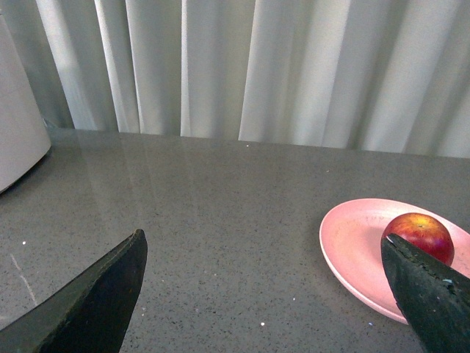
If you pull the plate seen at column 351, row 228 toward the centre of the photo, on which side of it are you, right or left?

left

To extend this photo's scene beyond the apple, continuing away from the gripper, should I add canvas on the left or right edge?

right

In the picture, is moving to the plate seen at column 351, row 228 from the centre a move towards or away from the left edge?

away from

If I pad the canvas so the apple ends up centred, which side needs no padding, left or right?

left

